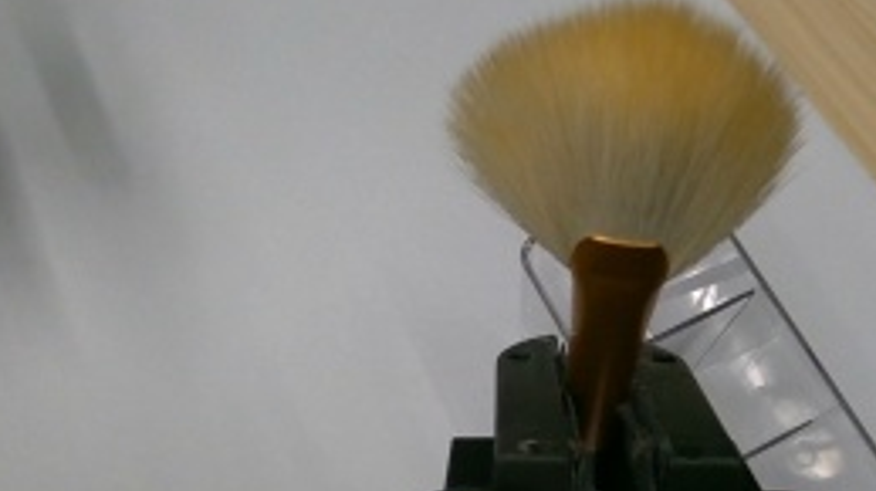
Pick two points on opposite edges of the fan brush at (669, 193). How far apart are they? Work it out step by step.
Physical span: about 2.9 cm
Opposite edges: (546, 246), (791, 141)
Span in the image = sqrt((791 - 546)^2 + (246 - 141)^2) = 267 px
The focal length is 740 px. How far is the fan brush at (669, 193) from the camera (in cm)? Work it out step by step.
Depth = focal length * physical span / span in the image = 740 * 2.9 / 267 = 8.0 cm
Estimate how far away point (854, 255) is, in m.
0.335
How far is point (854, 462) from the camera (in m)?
0.300
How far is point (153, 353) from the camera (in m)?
0.317
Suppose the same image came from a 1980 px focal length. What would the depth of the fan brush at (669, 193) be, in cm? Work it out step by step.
Depth = focal length * physical span / span in the image = 1980 * 2.9 / 267 = 21.5 cm
